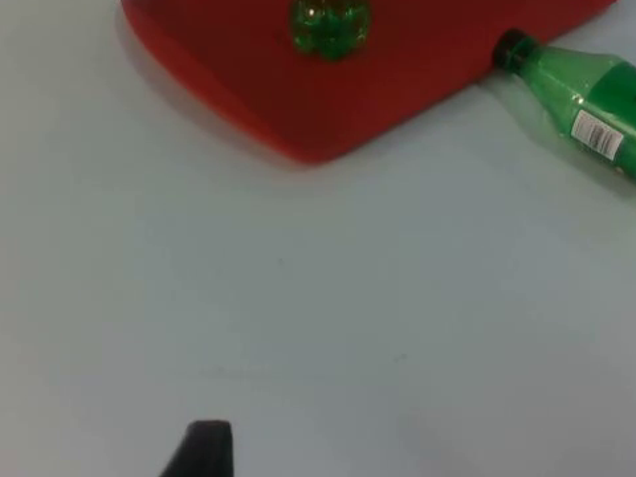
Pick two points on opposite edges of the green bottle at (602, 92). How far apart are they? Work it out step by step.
True span ≈ 6.0 cm
Opposite edges: (573, 141), (623, 60)
Span in pixels = √((623 - 573)² + (141 - 60)²) = 95 px
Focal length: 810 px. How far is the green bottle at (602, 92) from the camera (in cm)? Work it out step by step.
Distance from the camera = focal length × true span / span in pixels = 810 × 6.0 / 95 = 51.2 cm
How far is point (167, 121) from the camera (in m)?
0.596
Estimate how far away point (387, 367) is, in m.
0.460
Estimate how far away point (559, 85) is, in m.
0.553
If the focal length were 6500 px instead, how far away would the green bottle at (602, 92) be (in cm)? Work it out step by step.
Distance from the camera = focal length × true span / span in pixels = 6500 × 6.0 / 95 = 410.5 cm
